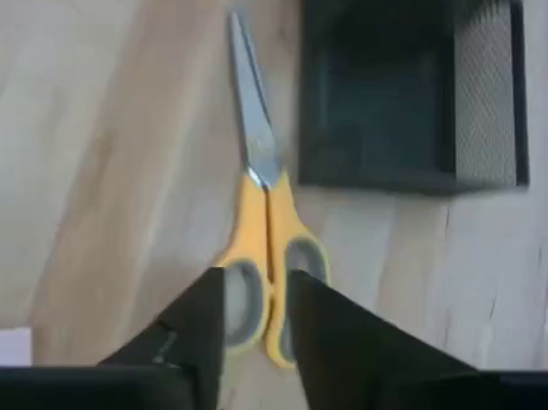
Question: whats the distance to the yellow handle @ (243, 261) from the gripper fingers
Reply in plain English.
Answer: The gap from the gripper tips to the yellow handle @ (243, 261) is around 4.2 inches.

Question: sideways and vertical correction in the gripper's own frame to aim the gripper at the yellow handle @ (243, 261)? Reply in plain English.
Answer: To line the gripper up with the yellow handle @ (243, 261) in its own frame, it should move 0.1 inches to the right and 1.7 inches down.

